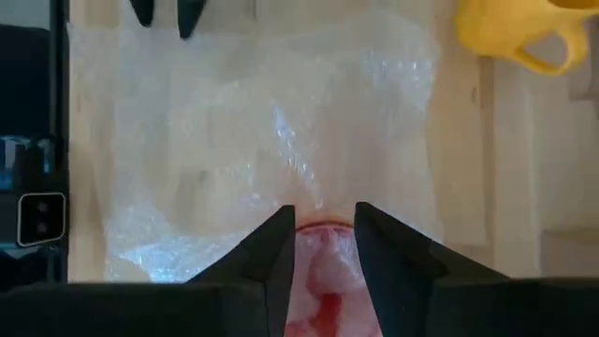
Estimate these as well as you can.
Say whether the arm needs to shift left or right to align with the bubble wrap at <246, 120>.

Left

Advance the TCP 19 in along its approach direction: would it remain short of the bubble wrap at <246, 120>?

No

